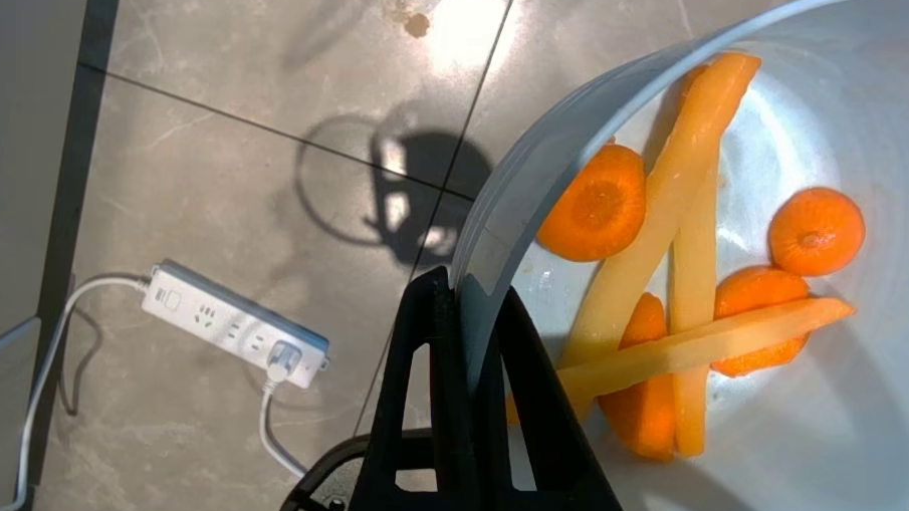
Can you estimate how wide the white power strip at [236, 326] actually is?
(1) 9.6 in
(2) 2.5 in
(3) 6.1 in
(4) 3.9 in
(2) 2.5 in
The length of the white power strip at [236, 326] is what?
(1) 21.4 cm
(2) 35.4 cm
(1) 21.4 cm
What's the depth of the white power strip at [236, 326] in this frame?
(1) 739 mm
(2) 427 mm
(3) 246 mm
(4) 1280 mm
(1) 739 mm
